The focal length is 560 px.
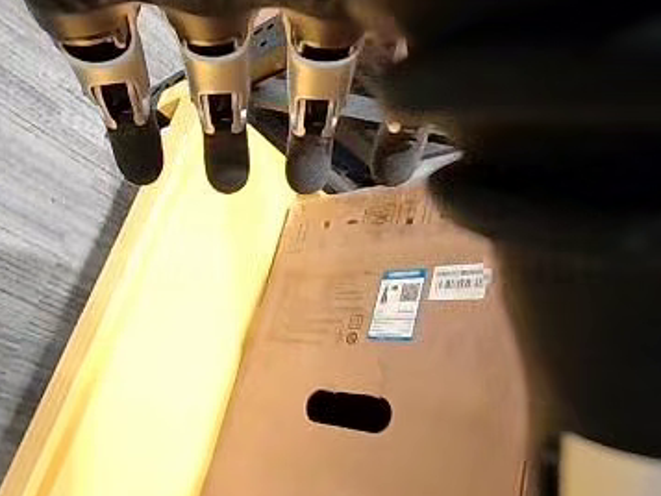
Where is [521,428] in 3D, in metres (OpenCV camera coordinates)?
(0.116, 0.112, 0.355)

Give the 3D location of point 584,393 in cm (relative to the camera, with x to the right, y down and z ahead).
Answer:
(2.6, 1.5, 6.1)

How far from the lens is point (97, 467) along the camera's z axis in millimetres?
422

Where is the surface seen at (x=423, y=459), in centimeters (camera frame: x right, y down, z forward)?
(6.1, 14.4, 38.1)

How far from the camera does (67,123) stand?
25.18 inches

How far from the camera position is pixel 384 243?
50.2 cm

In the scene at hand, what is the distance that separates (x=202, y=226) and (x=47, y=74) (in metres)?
0.296

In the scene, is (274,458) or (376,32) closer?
(376,32)

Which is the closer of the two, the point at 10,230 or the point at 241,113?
the point at 241,113

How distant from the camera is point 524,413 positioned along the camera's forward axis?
358mm

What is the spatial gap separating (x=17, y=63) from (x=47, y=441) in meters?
0.434

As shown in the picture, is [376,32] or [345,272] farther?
[345,272]

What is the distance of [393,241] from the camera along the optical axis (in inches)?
19.51

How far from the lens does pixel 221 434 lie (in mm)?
512

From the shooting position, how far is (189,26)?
0.117 m

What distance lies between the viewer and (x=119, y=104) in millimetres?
133

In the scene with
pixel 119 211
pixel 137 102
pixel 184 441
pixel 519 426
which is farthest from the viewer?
pixel 119 211

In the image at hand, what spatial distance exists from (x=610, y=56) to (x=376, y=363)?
0.411 metres

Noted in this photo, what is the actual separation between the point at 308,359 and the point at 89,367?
0.610ft

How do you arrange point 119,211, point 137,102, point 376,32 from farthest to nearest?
point 119,211, point 137,102, point 376,32

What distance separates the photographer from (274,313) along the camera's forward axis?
1.792 ft

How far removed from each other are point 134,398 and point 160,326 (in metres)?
0.066

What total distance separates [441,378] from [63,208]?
471mm
